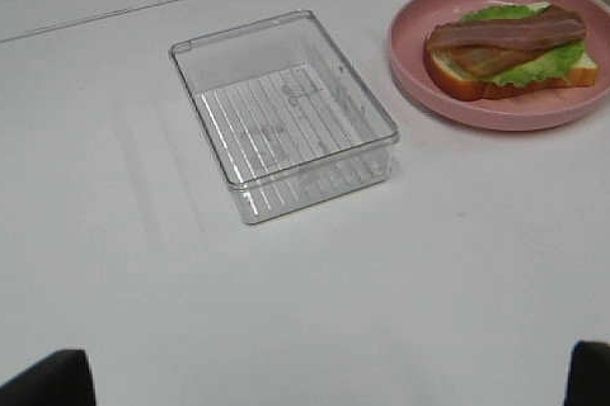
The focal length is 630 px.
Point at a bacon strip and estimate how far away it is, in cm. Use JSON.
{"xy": [549, 29], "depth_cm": 54.8}
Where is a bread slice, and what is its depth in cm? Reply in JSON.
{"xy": [447, 75], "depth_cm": 54.3}
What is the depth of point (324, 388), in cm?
38.1
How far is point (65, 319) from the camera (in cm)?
42.3
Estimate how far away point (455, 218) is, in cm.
46.6
